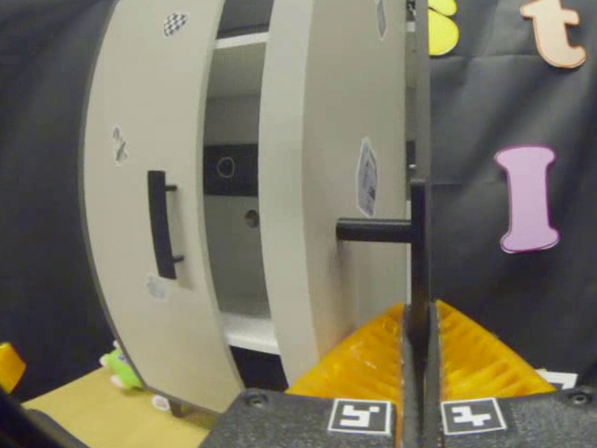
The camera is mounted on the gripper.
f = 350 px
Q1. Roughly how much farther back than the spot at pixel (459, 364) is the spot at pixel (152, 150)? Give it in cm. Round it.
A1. 34 cm.

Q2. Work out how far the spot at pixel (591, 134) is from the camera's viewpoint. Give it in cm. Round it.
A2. 61 cm.

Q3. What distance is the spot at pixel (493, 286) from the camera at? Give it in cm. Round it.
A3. 79 cm.

